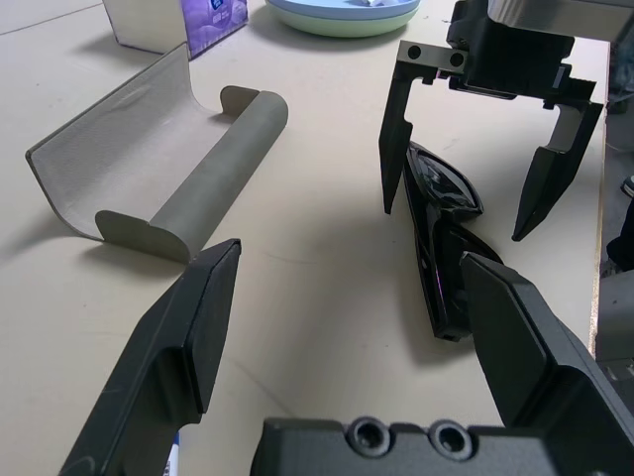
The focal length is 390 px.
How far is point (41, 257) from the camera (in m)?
0.221
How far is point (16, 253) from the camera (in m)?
0.222
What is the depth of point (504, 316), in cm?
9.7
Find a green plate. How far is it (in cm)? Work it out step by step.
Position in the image: (342, 29)
Edges: (277, 18), (404, 24)
Size in pixels = √((404 - 277)² + (24 - 18)²) = 127 px
Physical size ≈ 15.1 cm
Distance = focal length · physical size / size in pixels = 390 · 15.1 / 127 = 46.4 cm
